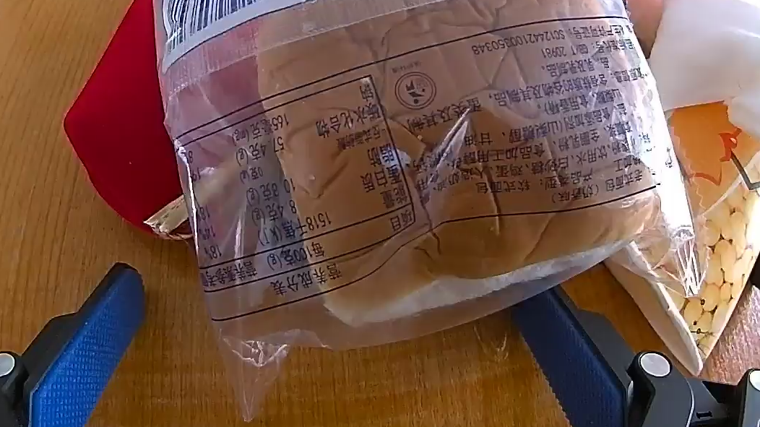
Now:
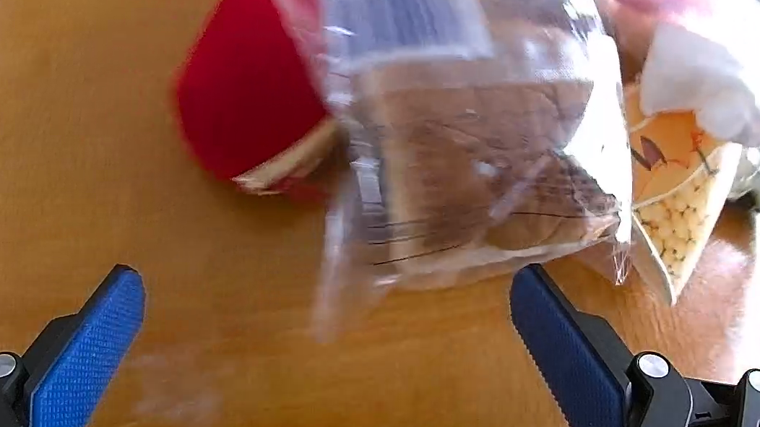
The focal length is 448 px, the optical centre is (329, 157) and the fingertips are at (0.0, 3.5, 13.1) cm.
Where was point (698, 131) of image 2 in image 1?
[732, 131]
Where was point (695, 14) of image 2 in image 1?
out of view
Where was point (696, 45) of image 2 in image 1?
[720, 9]
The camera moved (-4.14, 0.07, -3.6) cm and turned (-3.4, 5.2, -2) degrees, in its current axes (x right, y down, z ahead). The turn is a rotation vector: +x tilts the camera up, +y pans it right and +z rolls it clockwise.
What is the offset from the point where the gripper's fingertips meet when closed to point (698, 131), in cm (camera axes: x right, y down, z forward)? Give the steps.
In image 1: (732, 131)
Lens distortion: too large to triangulate
Estimated depth ≈ 13.6 cm
Right of the camera ≈ 15.0 cm
Down from the camera ≈ -1.0 cm
From the fingertips = (right, down, depth) − fingertips = (15.0, -1.0, 13.6) − (0.0, 3.5, 13.1) = (15.0, -4.5, 0.5) cm
Between the fingers? no
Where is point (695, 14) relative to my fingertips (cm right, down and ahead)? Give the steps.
In image 1: out of view, so can't triangulate
Estimated depth ≈ 15.6 cm
Right of the camera ≈ 17.9 cm
Down from the camera ≈ -7.0 cm
From the fingertips = (right, down, depth) − fingertips = (17.9, -7.0, 15.6) − (0.0, 3.5, 13.1) = (17.9, -10.5, 2.5) cm
Between the fingers? no
